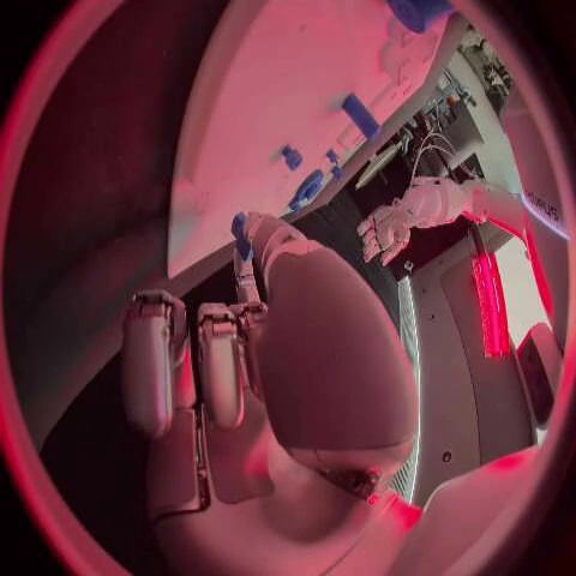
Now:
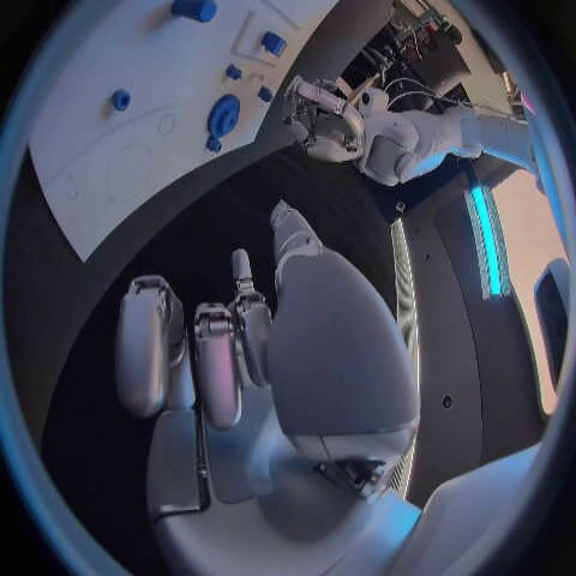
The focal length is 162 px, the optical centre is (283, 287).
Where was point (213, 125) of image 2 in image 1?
[301, 191]
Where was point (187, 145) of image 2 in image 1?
[279, 202]
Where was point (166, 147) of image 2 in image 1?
[270, 200]
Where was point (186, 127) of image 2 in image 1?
[287, 188]
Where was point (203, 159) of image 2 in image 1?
[280, 213]
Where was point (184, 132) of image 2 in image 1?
[284, 191]
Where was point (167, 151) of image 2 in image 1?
[268, 203]
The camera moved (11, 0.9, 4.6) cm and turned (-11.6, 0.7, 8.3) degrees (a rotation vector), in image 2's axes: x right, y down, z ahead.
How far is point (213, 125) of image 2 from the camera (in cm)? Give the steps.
Same point in image 1: (301, 191)
Lens distortion: too large to triangulate
Estimated depth ~ 17.6 cm
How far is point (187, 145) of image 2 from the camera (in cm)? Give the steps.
Same point in image 1: (279, 202)
Lens distortion: too large to triangulate
Estimated depth ~ 17.5 cm
